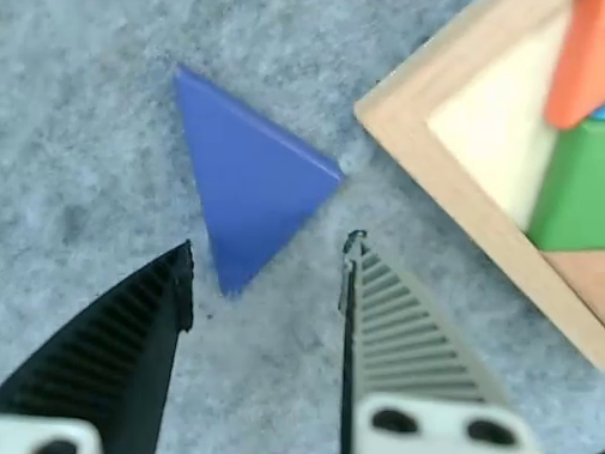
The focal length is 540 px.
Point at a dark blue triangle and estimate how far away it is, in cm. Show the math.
Position in the image: (264, 180)
Opposite edges: (197, 181), (319, 153)
Size in pixels = √((319 - 197)² + (181 - 153)²) = 125 px
Physical size ≈ 2.8 cm
Depth = focal length × physical size / size in pixels = 540 × 2.8 / 125 = 12.1 cm
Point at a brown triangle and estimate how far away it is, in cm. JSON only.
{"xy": [584, 267], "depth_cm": 13.8}
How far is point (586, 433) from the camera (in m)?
0.19
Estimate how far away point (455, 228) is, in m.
0.14
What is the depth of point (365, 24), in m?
0.12
